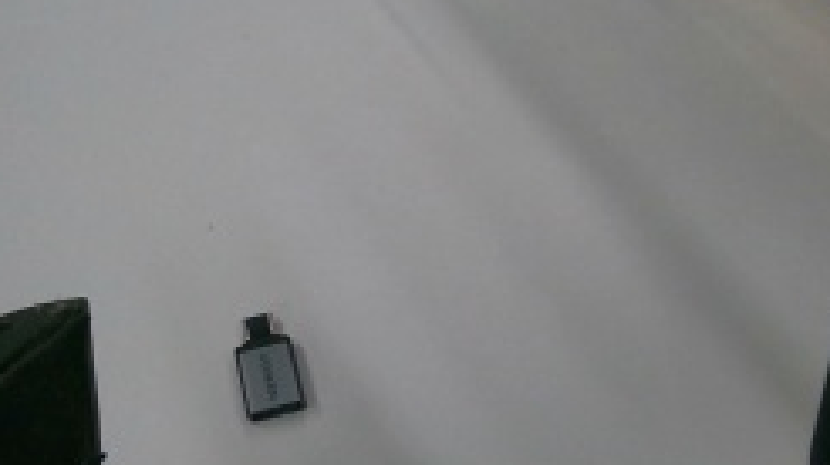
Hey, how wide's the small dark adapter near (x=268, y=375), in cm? 1.4 cm.
